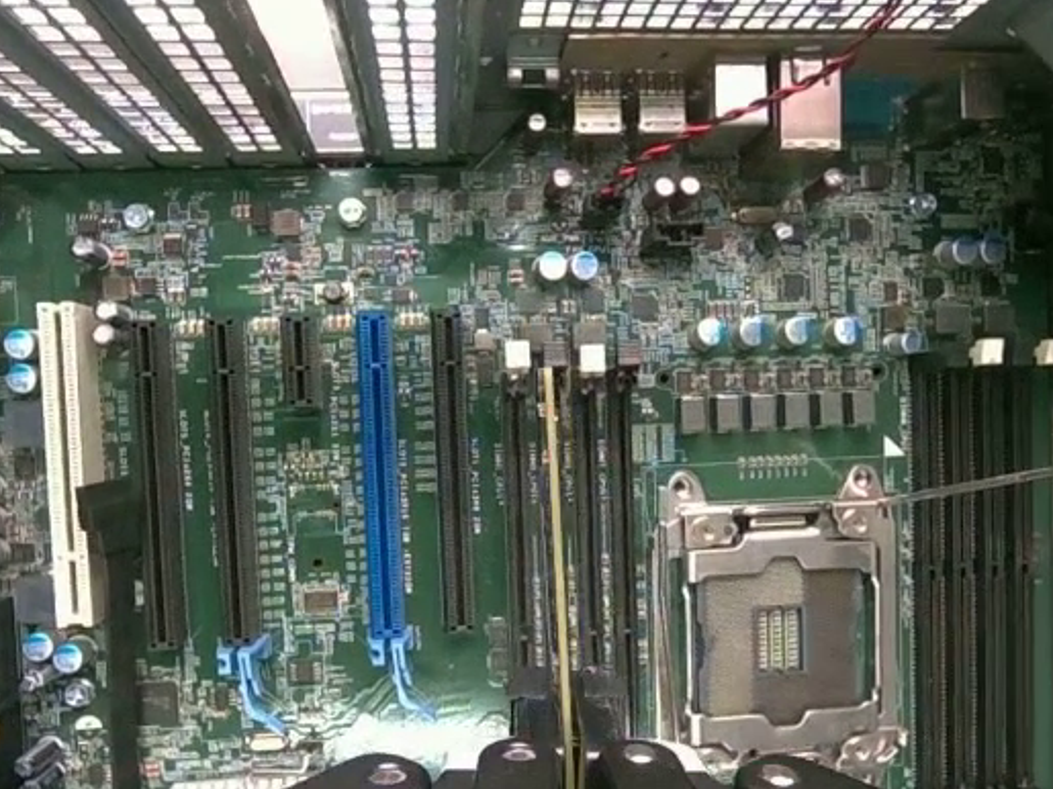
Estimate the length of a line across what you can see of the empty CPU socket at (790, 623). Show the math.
Actual size ≈ 6.7 cm
Edge pixels: (688, 623), (896, 623)
Size in pixels = 896 − 688 = 208 px
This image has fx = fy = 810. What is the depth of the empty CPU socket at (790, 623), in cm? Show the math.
Distance = focal length × actual size ÷ size in pixels = 810 × 6.7 ÷ 208 = 26.1 cm
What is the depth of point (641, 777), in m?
0.104
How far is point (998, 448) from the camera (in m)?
0.249
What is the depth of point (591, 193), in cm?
22.7
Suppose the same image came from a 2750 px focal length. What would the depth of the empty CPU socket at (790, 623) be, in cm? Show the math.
Distance = focal length × actual size ÷ size in pixels = 2750 × 6.7 ÷ 208 = 88.6 cm
